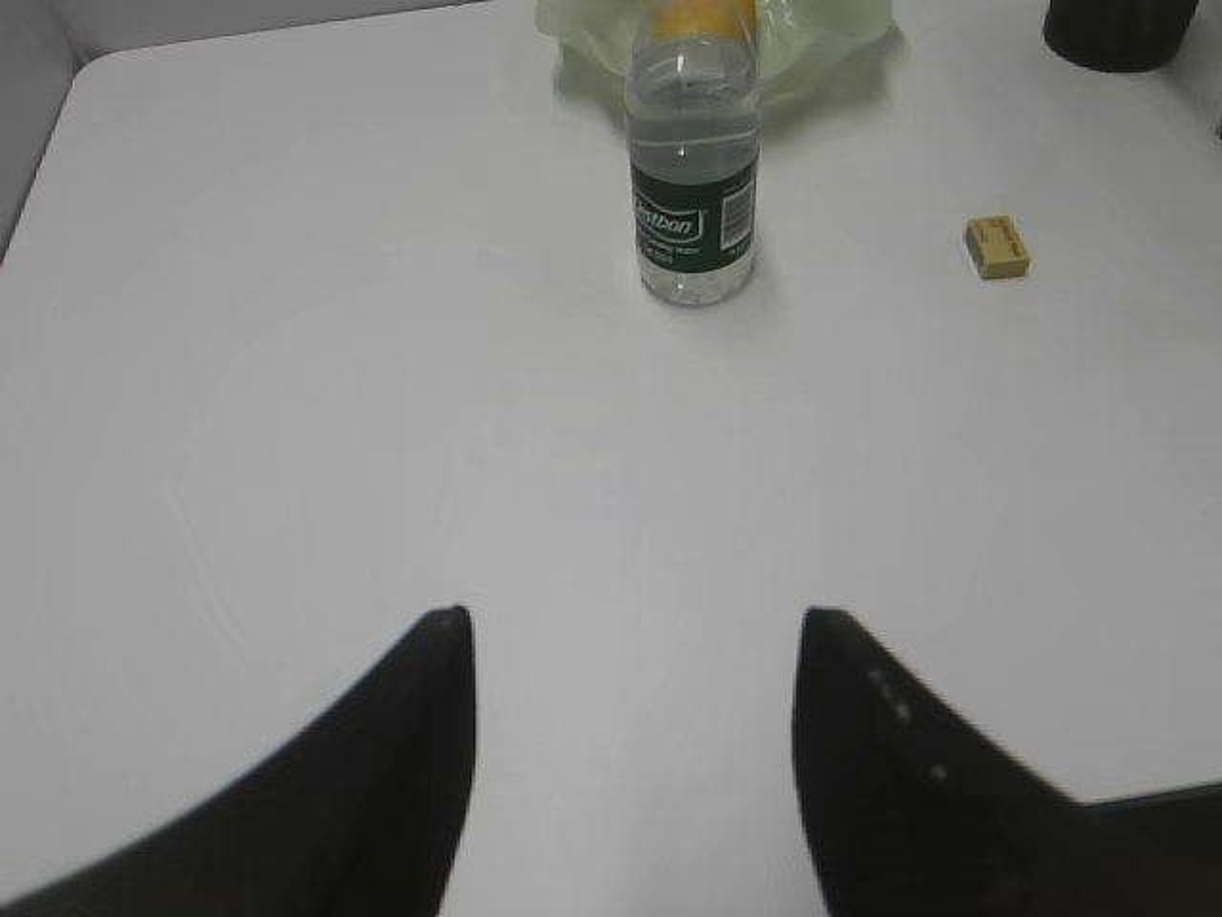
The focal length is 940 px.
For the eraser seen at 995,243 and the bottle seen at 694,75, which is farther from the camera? eraser
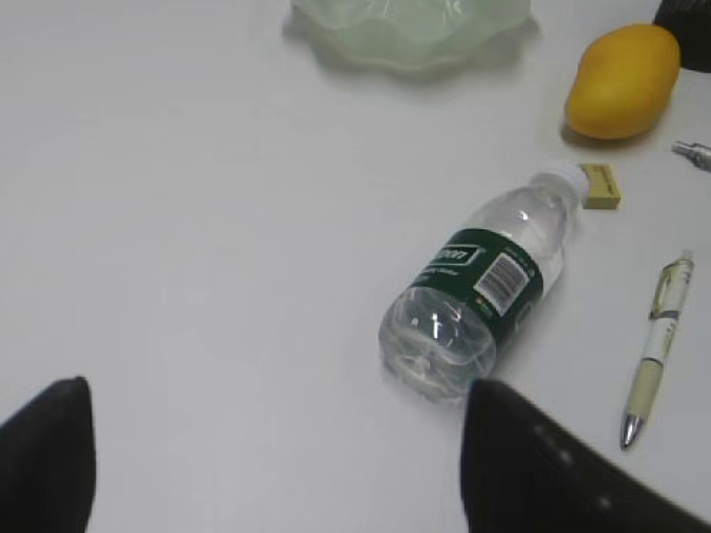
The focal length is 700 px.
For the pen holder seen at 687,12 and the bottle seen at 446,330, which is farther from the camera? pen holder
